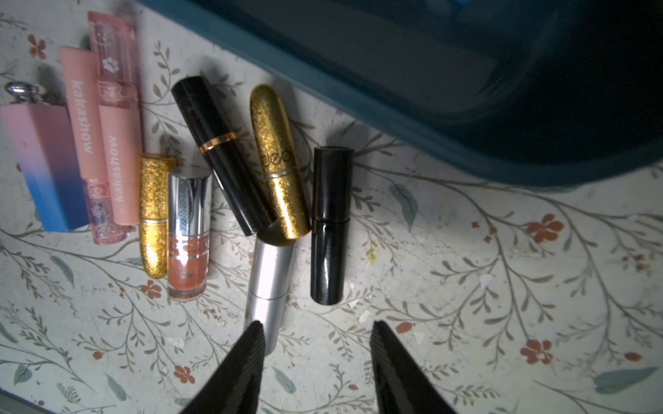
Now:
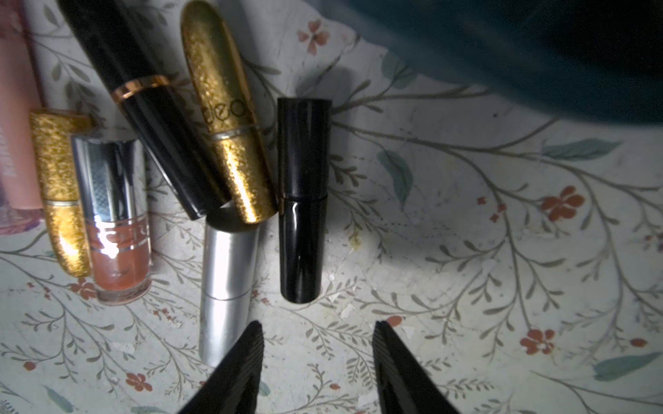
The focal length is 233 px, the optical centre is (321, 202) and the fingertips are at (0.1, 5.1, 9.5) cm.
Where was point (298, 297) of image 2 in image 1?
[325, 300]
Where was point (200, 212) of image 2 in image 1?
[254, 230]
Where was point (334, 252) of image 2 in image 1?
[354, 265]
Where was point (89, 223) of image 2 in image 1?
[172, 236]
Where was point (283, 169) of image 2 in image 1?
[316, 198]
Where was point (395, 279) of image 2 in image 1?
[405, 290]
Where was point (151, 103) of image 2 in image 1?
[226, 152]
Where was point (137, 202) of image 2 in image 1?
[205, 221]
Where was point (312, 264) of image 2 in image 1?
[336, 274]
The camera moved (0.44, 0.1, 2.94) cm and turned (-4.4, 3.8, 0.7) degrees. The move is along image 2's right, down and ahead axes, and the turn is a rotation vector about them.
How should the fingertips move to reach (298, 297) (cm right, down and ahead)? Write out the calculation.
Same point in image 1: (325, 300)
Lens distortion: small, but non-square pixels can throw off triangulation
Estimated depth ≈ 10.5 cm
Right of the camera ≈ -1.0 cm
Down from the camera ≈ 4.0 cm
From the fingertips = (right, down, depth) - fingertips = (-1.0, 4.0, 10.5) - (0.1, 5.1, 9.5) = (-1.1, -1.1, 1.0) cm
Between the fingers? maybe
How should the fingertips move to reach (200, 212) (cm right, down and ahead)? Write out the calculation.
Same point in image 1: (254, 230)
Lens distortion: small
Without the rotation = (254, 230) rotated by (4.4, -3.8, -0.7) degrees = (238, 213)
Shift in x = 238 - 200 = 38 px
Pixels from centre = 238 - 321 = -83 px
Depth = (focal length · move right - pixels from centre · move ahead) / shift = (233 · 0.44 - (-83) · 2.94) / 38 = (102.52 - (-244.02)) / 38 = 346.54 / 38 = 9.1 cm
Right of the camera = (x - centre x) · depth / focal length = (200 - 321) · 9.1 / 233 = -4.7 cm
Down from the camera = (y - centre y) · depth / focal length = (212 - 202) · 9.1 / 233 = 0.4 cm
From the fingertips = (right, down, depth) - fingertips = (-4.7, 0.4, 9.1) - (0.1, 5.1, 9.5) = (-4.8, -4.7, -0.4) cm
Between the fingers? no
